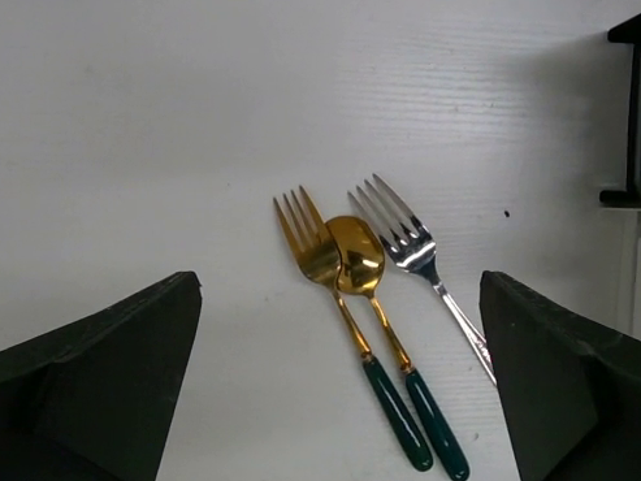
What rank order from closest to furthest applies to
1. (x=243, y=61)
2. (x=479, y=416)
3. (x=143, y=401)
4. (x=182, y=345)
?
(x=143, y=401) < (x=182, y=345) < (x=243, y=61) < (x=479, y=416)

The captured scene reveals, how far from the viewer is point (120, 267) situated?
0.986 ft

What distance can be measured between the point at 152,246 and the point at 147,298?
7.33 inches

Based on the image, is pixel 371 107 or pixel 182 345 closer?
pixel 182 345

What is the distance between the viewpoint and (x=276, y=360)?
0.31 meters

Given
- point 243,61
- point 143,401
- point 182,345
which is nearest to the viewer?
point 143,401

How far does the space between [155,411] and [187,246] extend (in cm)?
18.7

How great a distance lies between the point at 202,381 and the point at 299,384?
0.06 meters

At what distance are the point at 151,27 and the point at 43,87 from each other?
0.07 metres

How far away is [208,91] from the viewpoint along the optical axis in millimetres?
293

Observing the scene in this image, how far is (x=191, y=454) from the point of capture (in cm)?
31.2

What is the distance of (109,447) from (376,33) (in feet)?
0.86

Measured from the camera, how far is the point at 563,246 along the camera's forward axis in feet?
1.01

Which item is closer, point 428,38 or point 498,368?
point 498,368

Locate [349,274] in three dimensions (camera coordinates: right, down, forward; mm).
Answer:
(17, 20, 295)

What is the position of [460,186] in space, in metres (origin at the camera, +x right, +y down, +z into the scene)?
(0.085, -0.033, 0.303)

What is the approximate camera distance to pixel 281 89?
294 millimetres

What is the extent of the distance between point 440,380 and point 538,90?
0.19 metres

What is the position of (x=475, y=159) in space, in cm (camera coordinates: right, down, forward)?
(9.4, -4.9, 30.1)

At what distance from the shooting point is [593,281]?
0.31m

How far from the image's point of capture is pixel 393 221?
299mm

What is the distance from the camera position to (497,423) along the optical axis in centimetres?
31.8
